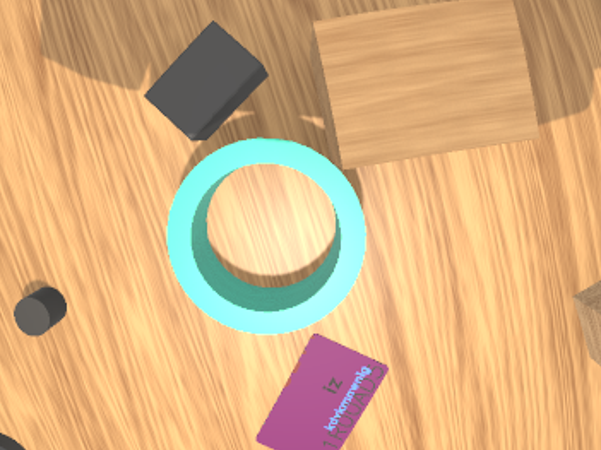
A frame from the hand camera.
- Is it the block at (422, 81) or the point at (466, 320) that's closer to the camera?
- That's the block at (422, 81).
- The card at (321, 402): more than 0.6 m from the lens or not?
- no
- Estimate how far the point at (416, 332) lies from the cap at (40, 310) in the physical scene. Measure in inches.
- roughly 9.1 in
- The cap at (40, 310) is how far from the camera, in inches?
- Its depth is about 12.0 in.
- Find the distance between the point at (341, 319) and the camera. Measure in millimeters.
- Looks like 332 mm.
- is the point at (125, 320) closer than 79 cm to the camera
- yes
